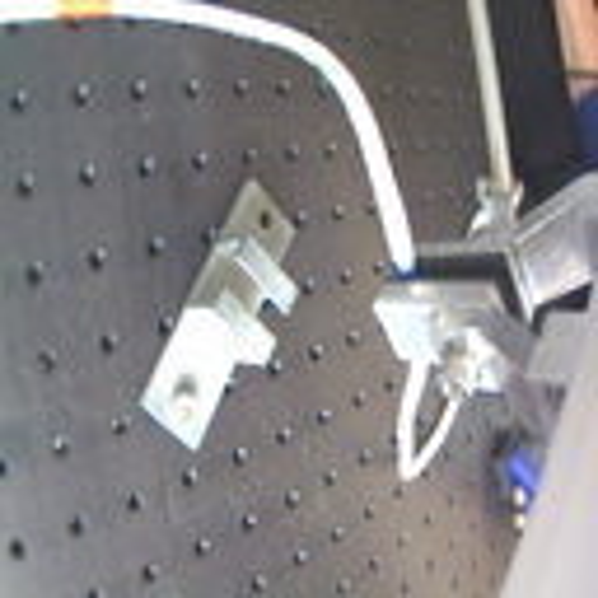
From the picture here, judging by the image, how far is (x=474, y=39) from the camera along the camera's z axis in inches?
13.69

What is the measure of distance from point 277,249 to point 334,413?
7.0 centimetres

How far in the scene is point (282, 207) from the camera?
0.767 ft

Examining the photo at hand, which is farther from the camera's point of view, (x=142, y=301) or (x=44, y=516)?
(x=142, y=301)

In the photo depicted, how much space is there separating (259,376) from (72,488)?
0.297ft

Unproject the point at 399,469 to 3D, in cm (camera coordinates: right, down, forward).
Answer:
(6.0, 7.3, 28.0)

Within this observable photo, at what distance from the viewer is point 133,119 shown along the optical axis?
0.625 feet

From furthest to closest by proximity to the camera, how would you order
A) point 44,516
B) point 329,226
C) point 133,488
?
point 329,226 → point 133,488 → point 44,516

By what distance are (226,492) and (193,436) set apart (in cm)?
2.7

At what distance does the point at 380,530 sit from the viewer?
0.889ft

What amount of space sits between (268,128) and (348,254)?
0.07 metres

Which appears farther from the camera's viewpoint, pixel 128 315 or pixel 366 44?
pixel 366 44

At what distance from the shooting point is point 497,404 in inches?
13.64

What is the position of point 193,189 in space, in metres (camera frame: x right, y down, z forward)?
(-0.044, -0.036, 0.207)

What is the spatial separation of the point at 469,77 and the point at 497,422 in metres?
0.19

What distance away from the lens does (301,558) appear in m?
0.24

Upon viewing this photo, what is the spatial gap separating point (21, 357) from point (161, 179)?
0.08 metres

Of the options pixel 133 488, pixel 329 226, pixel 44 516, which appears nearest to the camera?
pixel 44 516

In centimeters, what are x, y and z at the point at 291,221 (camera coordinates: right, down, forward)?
(-0.2, -2.9, 23.7)

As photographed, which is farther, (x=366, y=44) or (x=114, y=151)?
(x=366, y=44)

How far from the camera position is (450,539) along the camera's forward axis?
31.5cm

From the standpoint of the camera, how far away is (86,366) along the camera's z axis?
17.9cm

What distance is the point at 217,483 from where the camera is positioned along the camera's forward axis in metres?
0.21
